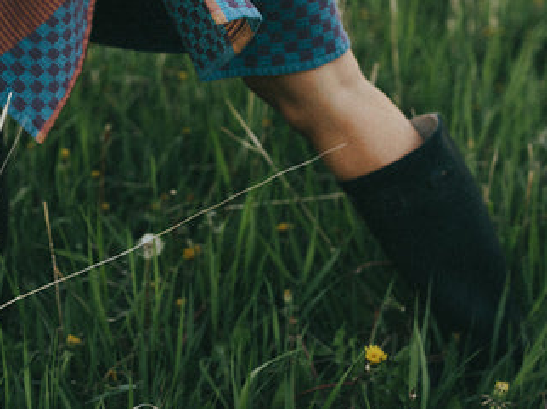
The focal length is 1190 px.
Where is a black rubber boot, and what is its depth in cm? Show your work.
Location: (440, 236)
Edges: (413, 121), (498, 352)
Apparent size = sqrt((498 - 413)**2 + (352 - 121)**2) = 246 px
Real size ~ 25.0 cm
Depth = focal length * real size / apparent size = 1190 * 25.0 / 246 = 120.9 cm
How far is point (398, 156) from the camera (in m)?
1.183
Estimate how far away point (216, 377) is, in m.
1.152
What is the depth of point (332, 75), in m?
1.152
